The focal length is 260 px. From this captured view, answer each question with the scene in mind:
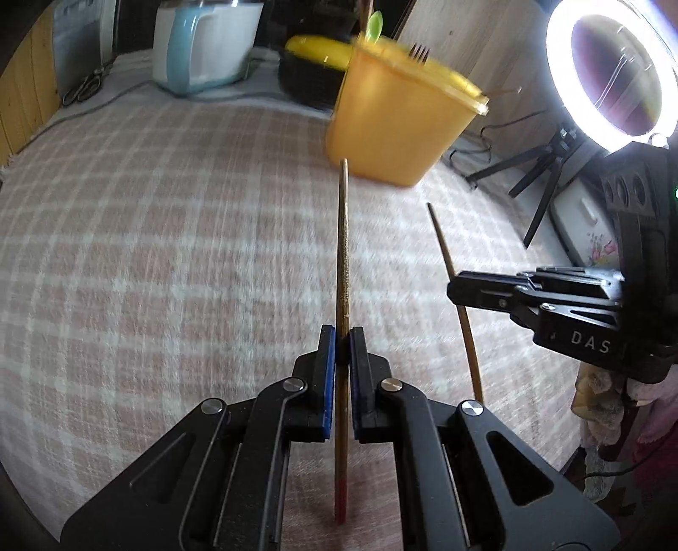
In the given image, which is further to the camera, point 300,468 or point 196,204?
point 196,204

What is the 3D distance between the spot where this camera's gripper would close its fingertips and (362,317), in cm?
6.3

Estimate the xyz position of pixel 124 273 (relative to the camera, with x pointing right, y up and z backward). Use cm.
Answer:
(-15.5, -0.4, -14.1)

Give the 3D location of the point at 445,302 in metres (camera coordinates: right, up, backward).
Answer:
(0.098, -0.032, -0.227)

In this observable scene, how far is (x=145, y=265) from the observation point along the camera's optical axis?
15.0cm

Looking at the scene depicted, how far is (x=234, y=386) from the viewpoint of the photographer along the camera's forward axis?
0.451ft

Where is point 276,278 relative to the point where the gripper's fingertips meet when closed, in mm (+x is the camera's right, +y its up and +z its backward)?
(-45, 27, -53)

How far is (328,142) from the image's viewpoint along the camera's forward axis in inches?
10.37

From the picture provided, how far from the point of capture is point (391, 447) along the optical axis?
5.80 inches

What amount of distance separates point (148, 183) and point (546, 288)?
326 millimetres

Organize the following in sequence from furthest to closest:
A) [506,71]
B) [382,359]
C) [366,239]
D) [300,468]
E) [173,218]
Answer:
[506,71] → [366,239] → [173,218] → [300,468] → [382,359]

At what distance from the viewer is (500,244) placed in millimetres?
318

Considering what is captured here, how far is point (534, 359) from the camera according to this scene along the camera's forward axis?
0.235m

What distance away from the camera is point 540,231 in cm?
41.8

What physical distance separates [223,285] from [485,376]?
0.771 feet

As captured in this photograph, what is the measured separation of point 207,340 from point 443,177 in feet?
1.171

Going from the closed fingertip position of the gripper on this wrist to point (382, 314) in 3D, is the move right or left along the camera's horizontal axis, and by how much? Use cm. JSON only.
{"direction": "right", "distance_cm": 3.3}

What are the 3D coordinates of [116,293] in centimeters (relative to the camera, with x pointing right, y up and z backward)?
(-15.5, -1.8, -13.2)

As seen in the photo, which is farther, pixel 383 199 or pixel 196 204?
pixel 383 199

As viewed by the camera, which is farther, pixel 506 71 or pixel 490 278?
pixel 506 71

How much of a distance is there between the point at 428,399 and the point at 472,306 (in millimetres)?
86

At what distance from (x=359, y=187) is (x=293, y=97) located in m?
0.203

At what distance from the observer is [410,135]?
0.729 feet

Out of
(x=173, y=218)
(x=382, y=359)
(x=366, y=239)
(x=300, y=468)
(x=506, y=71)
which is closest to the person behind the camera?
(x=382, y=359)

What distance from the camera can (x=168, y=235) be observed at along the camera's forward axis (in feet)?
0.551

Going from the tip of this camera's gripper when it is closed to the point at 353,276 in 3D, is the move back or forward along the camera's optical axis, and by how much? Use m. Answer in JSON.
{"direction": "forward", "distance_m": 0.076}

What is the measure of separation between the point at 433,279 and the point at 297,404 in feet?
0.637
